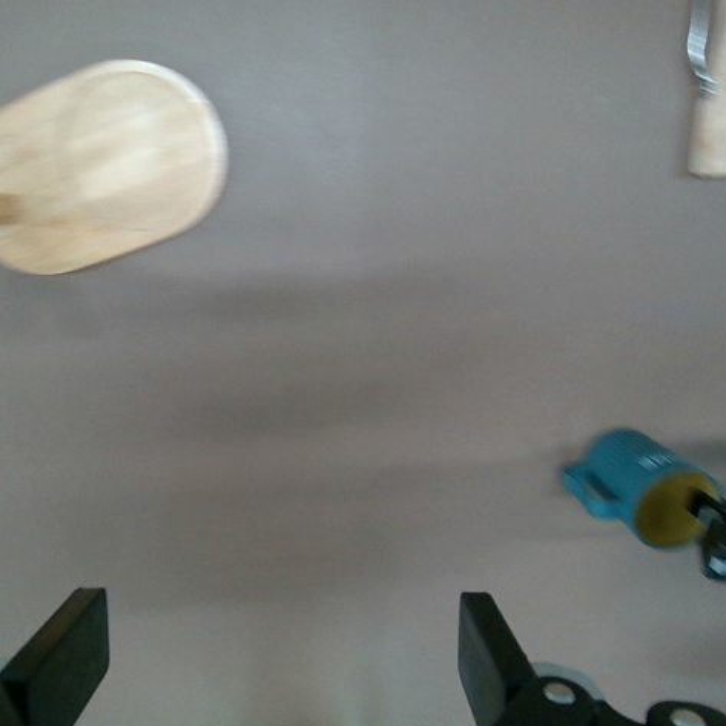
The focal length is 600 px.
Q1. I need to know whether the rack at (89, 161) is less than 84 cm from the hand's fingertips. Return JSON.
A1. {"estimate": true}

